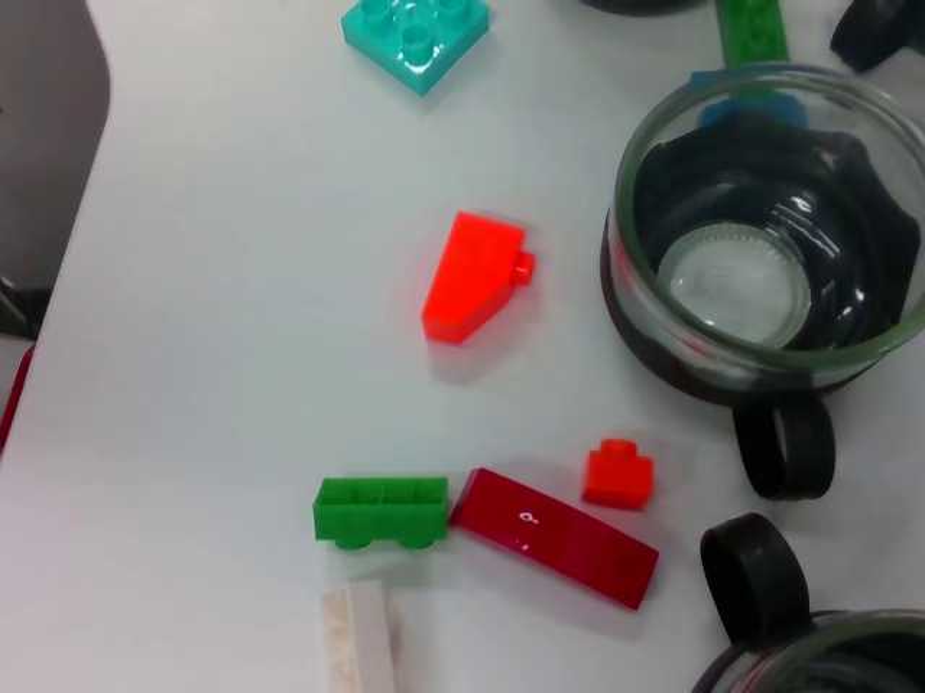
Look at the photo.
* **length estimate for the green block at pixel <357, 511>:** 3.1 cm.
* **the dark red bar at pixel <535, 526> physical width:** 1.5 cm.
* **depth at the teal block at pixel <415, 36>:** 25.6 cm.
* **dist the dark red bar at pixel <535, 526> to the green block at pixel <357, 511>:** 4.2 cm.
* **max dimension of the dark red bar at pixel <535, 526>:** 4.8 cm.
* **range to the dark red bar at pixel <535, 526>:** 20.8 cm.
